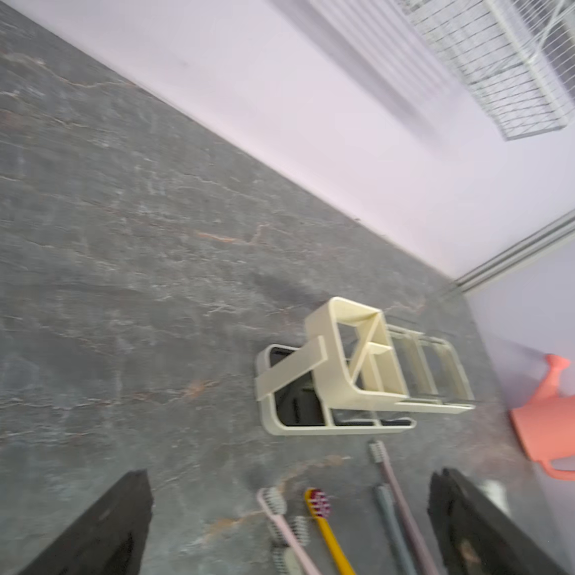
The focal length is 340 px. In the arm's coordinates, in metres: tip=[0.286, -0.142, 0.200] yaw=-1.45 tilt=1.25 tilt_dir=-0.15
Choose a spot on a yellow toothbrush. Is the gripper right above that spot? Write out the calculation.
Yellow toothbrush: at (316, 500)
Spot straight below the gripper: (100, 547)
Gap right in the image ≈ 0.165 m
Gap up in the image ≈ 0.038 m
Image right, in the arm's axes = (cos(yaw), sin(yaw)) = (cos(-1.45), sin(-1.45)) = (0.121, -0.993)
Image up, in the arm's axes = (-sin(yaw), cos(yaw)) = (0.993, 0.121)
Move = gap right × image right + gap up × image up = 0.165 × (0.121, -0.993) + 0.038 × (0.993, 0.121) = (0.058, -0.159) m
Target = tip + move = (0.286, -0.142) + (0.058, -0.159) = (0.344, -0.301) m
Distance to move = √(0.058² + (-0.159)²) = 0.169 m
Lined up (within 0.02 m)? 0.169 ≥ 0.02, so no
